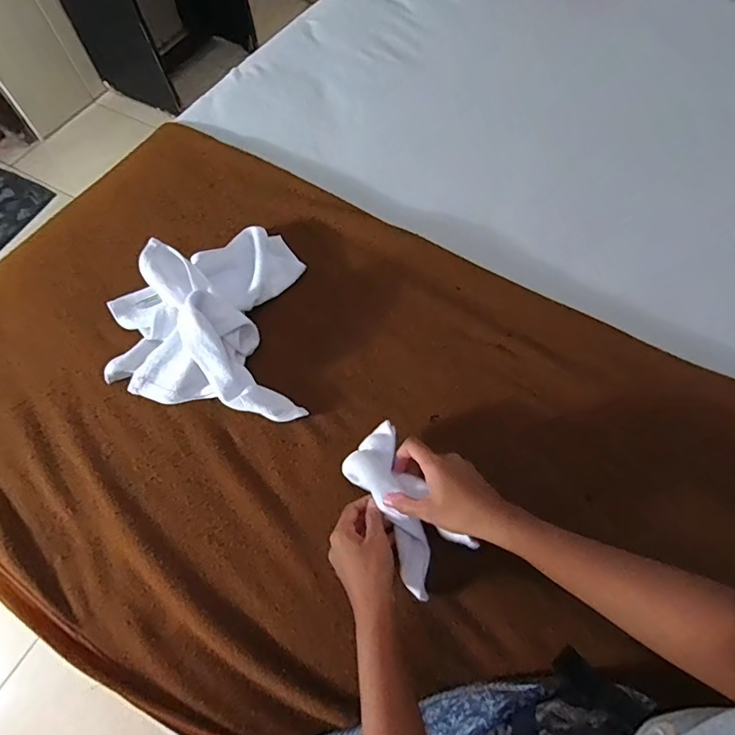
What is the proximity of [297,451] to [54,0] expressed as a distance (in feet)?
6.360

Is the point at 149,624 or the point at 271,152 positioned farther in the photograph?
the point at 271,152

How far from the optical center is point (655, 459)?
0.557 metres

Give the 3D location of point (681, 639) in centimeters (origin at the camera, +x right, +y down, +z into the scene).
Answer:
(24.8, 21.5, 36.9)

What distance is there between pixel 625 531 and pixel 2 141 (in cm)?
226.4

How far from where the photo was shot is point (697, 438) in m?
0.567

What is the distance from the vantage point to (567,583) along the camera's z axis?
1.351ft

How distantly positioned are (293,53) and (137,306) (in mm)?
654

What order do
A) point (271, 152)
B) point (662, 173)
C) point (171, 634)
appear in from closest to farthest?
point (171, 634)
point (271, 152)
point (662, 173)

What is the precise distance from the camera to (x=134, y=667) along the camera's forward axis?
491mm

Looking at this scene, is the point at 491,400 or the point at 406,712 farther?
the point at 491,400

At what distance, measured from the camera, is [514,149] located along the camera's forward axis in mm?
1009

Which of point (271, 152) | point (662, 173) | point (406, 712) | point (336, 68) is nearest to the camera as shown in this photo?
point (406, 712)

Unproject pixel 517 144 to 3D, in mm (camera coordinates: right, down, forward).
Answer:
(325, -481, 1010)

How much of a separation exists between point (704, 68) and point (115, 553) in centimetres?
140.5

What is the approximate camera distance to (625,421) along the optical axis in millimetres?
580

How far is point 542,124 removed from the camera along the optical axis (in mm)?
1019

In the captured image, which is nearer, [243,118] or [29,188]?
[243,118]

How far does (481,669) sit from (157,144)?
91.8 cm

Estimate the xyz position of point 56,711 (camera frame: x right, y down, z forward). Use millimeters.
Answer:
(-665, 735, 1000)

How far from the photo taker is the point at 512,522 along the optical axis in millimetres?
425

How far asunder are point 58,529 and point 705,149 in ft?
4.712

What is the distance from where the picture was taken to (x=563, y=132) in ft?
3.359
